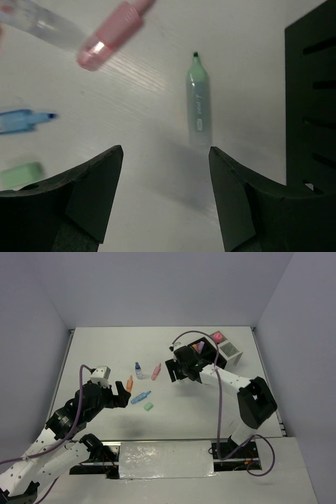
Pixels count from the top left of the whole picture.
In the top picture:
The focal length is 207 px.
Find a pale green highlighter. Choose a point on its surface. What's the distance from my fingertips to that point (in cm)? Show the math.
Where the fingertips would meet: pixel (164, 151), depth: about 14.9 cm
Pale green highlighter: pixel (198, 105), depth: about 22.7 cm
Forward = object depth - fingertip depth = 22.7 - 14.9 = 7.8 cm
Right of the fingertips: about 3.4 cm
Down from the fingertips: about -4.0 cm
Straight-line distance = sqrt(forward^2 + right^2 + down^2) = sqrt(7.8^2 + 3.4^2 + (-4.0)^2) = 9.4 cm
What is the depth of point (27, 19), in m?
0.199
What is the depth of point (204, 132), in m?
0.236
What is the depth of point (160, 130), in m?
0.239
